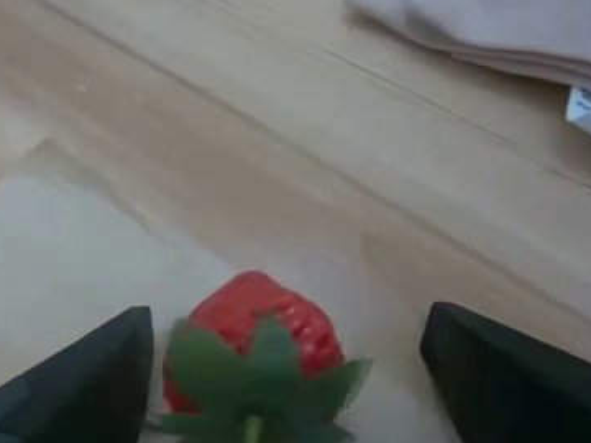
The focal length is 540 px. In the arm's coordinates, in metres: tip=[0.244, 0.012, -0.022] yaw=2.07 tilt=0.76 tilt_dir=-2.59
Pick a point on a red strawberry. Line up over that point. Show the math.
Red strawberry: pixel (250, 337)
Spot straight below the gripper: (295, 323)
Offset right in the picture ≈ -0.008 m
Offset up in the picture ≈ -0.007 m
Picture right, in the arm's axes = (cos(yaw), sin(yaw)) = (cos(2.07), sin(2.07)) = (-0.479, 0.878)
Picture up, in the arm's axes = (-sin(yaw), cos(yaw)) = (-0.878, -0.479)
Move = offset right × picture right + offset up × picture up = -0.008 × (-0.479, 0.878) + (-0.007) × (-0.878, -0.479) = (0.010, -0.004) m
New position = tip + move = (0.244, 0.012) + (0.010, -0.004) = (0.254, 0.008) m
Length of the move = √(0.010² + (-0.004)²) = 0.011 m
Lined up before moving (within 0.02 m)? 0.011 < 0.02, so yes
